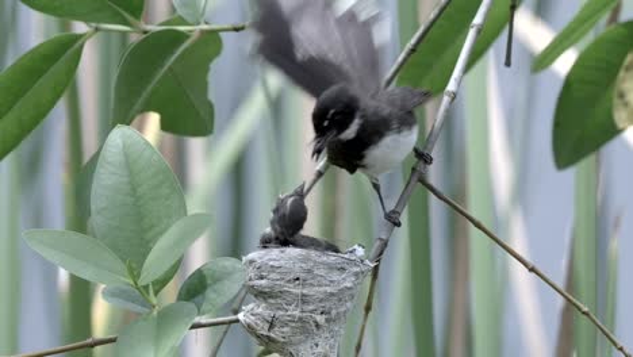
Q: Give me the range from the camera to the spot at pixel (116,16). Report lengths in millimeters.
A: 953 mm
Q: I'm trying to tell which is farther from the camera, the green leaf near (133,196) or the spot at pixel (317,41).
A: The spot at pixel (317,41)
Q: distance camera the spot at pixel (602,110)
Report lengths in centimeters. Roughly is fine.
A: 111 cm
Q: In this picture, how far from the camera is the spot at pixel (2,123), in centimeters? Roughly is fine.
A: 96 cm
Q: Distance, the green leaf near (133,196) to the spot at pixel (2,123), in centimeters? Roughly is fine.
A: 16 cm
